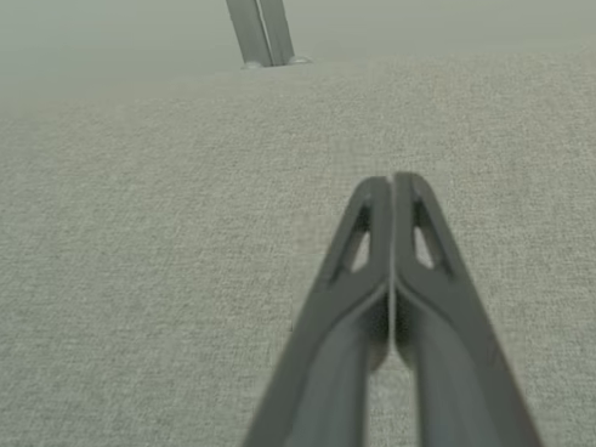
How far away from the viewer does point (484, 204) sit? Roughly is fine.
28 centimeters

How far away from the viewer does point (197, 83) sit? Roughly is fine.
47 centimeters

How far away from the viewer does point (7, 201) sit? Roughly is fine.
37 centimeters

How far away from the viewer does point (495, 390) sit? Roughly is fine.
7 centimeters

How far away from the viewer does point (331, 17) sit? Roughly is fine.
77 centimeters

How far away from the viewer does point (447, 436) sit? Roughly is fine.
6 centimeters

